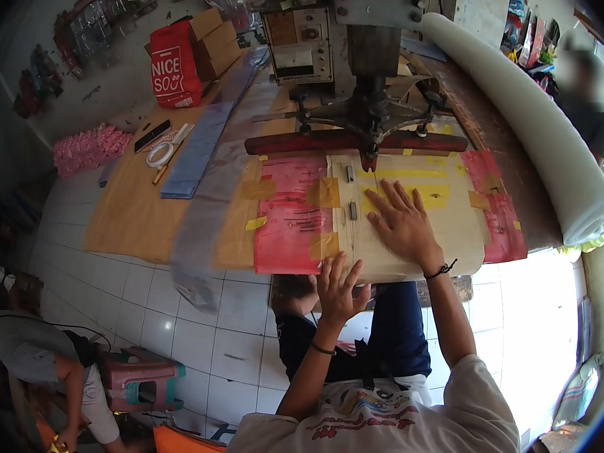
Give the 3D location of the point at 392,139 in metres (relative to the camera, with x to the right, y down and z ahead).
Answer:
(0.187, -0.177, 0.428)

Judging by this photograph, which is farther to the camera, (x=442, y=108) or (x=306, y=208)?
(x=442, y=108)

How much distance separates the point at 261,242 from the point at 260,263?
0.039m

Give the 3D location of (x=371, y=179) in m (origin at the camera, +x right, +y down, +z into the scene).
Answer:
(0.146, -0.096, 0.461)

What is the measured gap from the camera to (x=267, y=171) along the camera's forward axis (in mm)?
501

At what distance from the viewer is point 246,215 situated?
1.487 ft

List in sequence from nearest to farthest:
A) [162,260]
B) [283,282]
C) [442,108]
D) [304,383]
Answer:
[304,383] < [162,260] < [442,108] < [283,282]

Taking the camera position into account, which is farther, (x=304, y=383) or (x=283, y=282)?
(x=283, y=282)

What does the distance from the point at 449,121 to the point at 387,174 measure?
32.6 cm

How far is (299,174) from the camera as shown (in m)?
0.488

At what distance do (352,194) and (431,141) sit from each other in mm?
208

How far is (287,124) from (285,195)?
0.781 feet

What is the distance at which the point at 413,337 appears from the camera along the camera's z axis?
44.0cm

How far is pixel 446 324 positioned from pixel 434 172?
0.320 metres

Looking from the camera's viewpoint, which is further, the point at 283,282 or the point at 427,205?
the point at 283,282

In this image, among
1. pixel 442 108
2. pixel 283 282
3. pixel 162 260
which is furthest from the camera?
pixel 283 282

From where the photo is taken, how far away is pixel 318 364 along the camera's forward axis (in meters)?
0.394

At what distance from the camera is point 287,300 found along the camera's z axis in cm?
78.0

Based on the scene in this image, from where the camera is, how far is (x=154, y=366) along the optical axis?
0.836 m

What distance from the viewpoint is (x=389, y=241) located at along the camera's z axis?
38.1 cm

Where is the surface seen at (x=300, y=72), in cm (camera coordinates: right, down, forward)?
(-0.2, -40.9, 51.7)

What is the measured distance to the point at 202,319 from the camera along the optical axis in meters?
1.184

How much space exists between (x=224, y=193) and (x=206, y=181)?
0.069 metres
